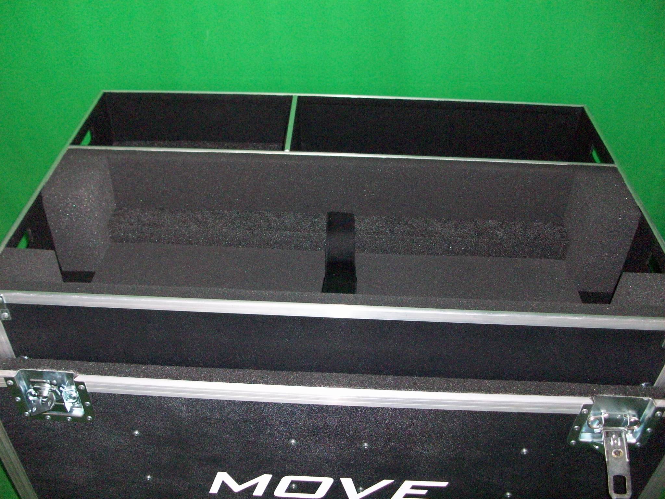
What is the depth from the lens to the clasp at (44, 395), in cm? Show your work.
Opposite edges: (11, 393), (89, 397)
Actual size parallel to the image plane ≈ 11.3 cm
Apparent size = √((89 − 11)² + (397 − 393)²) = 78 px
Focal length ≈ 650 px
Distance = focal length × actual size ÷ apparent size = 650 × 11.3 ÷ 78 = 94.2 cm
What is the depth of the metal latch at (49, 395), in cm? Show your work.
Opposite edges: (11, 393), (89, 396)
Actual size parallel to the image plane ≈ 11.3 cm
Apparent size = √((89 − 11)² + (396 − 393)²) = 78 px
Distance = focal length × actual size ÷ apparent size = 650 × 11.3 ÷ 78 = 94.2 cm
